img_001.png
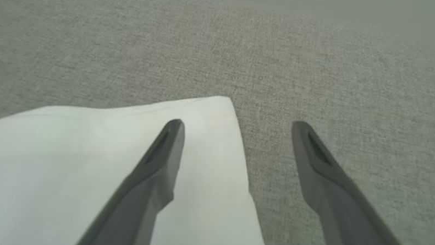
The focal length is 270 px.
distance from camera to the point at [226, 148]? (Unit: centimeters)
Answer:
Approx. 14.0 centimeters.
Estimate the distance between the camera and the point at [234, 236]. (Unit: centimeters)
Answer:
Approx. 11.9 centimeters.
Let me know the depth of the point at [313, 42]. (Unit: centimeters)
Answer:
Approx. 19.2 centimeters.
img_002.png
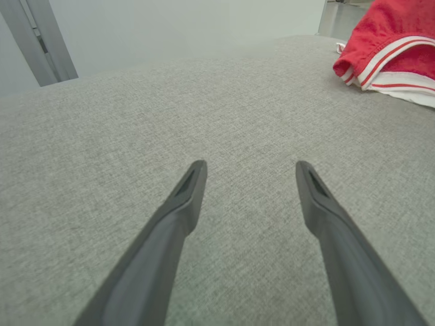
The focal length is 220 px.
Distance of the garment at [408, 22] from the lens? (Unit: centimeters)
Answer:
Approx. 21.6 centimeters.
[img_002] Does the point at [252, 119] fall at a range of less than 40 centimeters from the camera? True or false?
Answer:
True.
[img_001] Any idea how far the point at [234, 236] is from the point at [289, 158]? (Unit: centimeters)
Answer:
Approx. 4.7 centimeters.
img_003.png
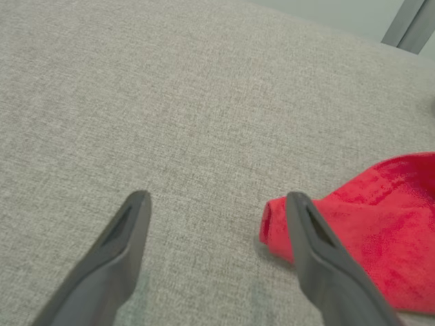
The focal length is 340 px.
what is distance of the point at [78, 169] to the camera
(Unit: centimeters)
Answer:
Approx. 15.5 centimeters.
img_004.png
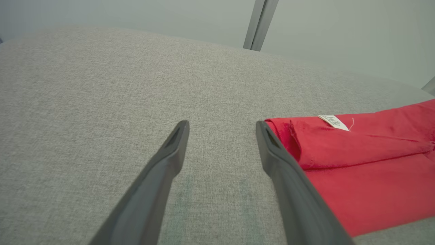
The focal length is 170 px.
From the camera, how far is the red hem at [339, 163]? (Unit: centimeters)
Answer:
Approx. 16.1 centimeters.
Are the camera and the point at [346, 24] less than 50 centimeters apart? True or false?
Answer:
False.
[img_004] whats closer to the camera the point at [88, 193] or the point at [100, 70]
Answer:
The point at [88, 193].
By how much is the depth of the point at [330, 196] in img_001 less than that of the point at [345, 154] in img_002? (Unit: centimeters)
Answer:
8.0 centimeters.
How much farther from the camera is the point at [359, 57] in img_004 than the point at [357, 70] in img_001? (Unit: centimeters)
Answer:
50.6 centimeters.
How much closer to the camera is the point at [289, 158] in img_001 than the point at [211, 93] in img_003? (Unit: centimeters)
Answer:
7.4 centimeters.
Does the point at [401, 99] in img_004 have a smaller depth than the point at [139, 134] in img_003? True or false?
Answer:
False.
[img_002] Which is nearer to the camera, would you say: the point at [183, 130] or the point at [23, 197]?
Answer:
The point at [23, 197].
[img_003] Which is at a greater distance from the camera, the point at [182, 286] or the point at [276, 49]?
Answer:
The point at [276, 49].
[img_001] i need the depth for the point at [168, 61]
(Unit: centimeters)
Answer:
Approx. 17.5 centimeters.
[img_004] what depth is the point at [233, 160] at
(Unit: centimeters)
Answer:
Approx. 15.8 centimeters.
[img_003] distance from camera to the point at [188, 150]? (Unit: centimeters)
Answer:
Approx. 17.6 centimeters.
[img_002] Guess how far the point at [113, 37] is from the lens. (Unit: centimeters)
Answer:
Approx. 50.9 centimeters.
